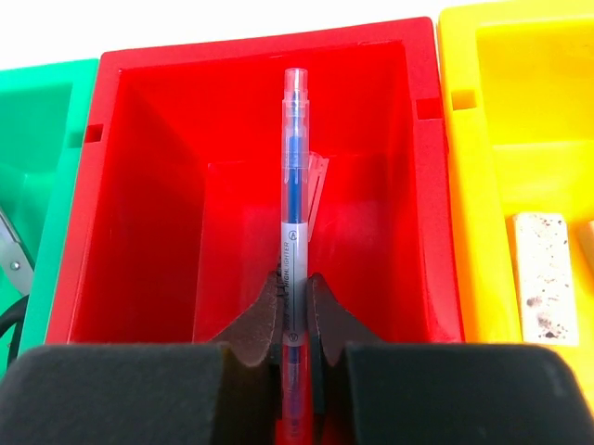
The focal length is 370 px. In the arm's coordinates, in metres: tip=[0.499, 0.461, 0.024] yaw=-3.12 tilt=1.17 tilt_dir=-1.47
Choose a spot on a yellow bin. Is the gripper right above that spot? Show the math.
Yellow bin: pixel (518, 57)
Where the gripper would land: (296, 282)
Offset right in the picture ≈ 0.082 m
Offset up in the picture ≈ 0.064 m
Picture right, in the arm's axes = (cos(yaw), sin(yaw)) = (cos(-3.12), sin(-3.12)) = (-1.000, -0.022)
Picture up, in the arm's axes = (-sin(yaw), cos(yaw)) = (0.022, -1.000)
Move = offset right · picture right + offset up · picture up = 0.082 · (-1.000, -0.022) + 0.064 · (0.022, -1.000) = (-0.081, -0.066) m
Goal = tip + move = (0.499, 0.461) + (-0.081, -0.066) = (0.418, 0.395) m
Length of the move = √((-0.081)² + (-0.066)²) = 0.104 m
Lined up (within 0.02 m)? 0.104 ≥ 0.02, so no
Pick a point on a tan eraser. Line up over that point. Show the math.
Tan eraser: pixel (543, 261)
Where the gripper would land: (296, 282)
Offset right in the picture ≈ 0.097 m
Offset up in the picture ≈ 0.005 m
Picture right, in the arm's axes = (cos(yaw), sin(yaw)) = (cos(-3.12), sin(-3.12)) = (-1.000, -0.022)
Picture up, in the arm's axes = (-sin(yaw), cos(yaw)) = (0.022, -1.000)
Move = offset right · picture right + offset up · picture up = 0.097 · (-1.000, -0.022) + 0.005 · (0.022, -1.000) = (-0.097, -0.007) m
Goal = tip + move = (0.499, 0.461) + (-0.097, -0.007) = (0.402, 0.454) m
Length of the move = √((-0.097)² + (-0.007)²) = 0.097 m
Already lined up (within 0.02 m)? 0.097 ≥ 0.02, so no
